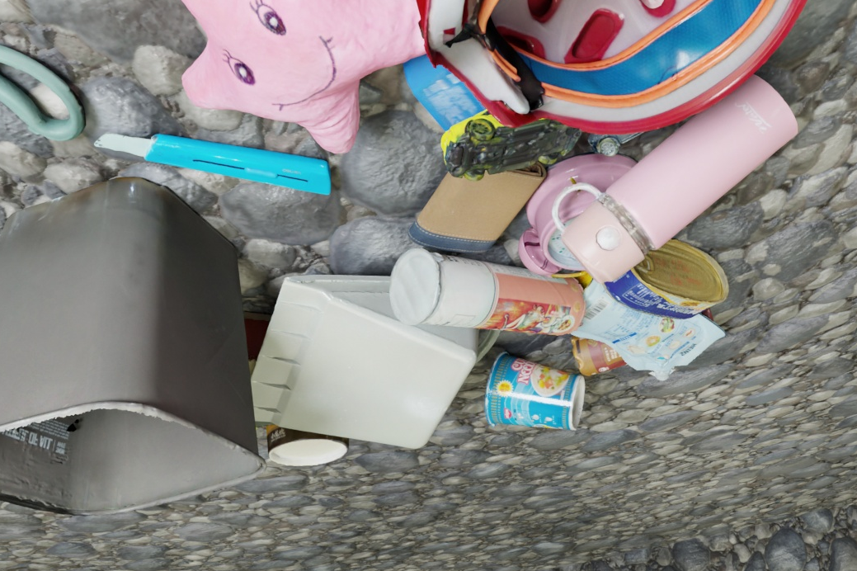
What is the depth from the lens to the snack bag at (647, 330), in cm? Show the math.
Edge pixels: (583, 291), (724, 335)
True size across the view ~ 17.1 cm
Size in the image = sqrt((724 - 583)**2 + (335 - 291)**2) = 148 px
Focal length ~ 760 px
Depth = focal length * true size / size in the image = 760 * 17.1 / 148 = 87.8 cm
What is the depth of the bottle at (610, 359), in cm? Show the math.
Edge pixels: (571, 350), (712, 322)
True size across the view ~ 18.0 cm
Size in the image = sqrt((712 - 571)**2 + (350 - 322)**2) = 144 px
Depth = focal length * true size / size in the image = 760 * 18.0 / 144 = 95.0 cm
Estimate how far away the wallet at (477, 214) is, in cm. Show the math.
Edge pixels: (410, 236), (546, 171)
True size across the view ~ 13.6 cm
Size in the image = sqrt((546 - 410)**2 + (236 - 171)**2) = 151 px
Depth = focal length * true size / size in the image = 760 * 13.6 / 151 = 68.5 cm
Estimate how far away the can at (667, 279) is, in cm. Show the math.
Edge pixels: (605, 284), (728, 284)
True size across the view ~ 13.2 cm
Size in the image = 728 - 605 = 123 px
Depth = focal length * true size / size in the image = 760 * 13.2 / 123 = 81.6 cm
